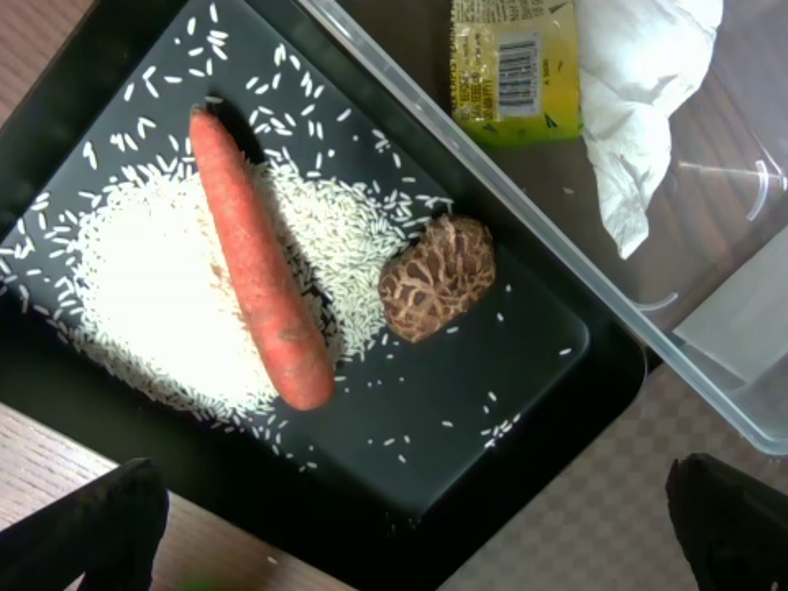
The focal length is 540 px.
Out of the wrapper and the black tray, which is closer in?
wrapper
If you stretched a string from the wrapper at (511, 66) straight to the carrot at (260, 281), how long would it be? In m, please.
0.133
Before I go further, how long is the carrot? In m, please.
0.132
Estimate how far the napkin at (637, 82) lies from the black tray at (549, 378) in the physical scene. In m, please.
0.155
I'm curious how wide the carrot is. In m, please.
0.023
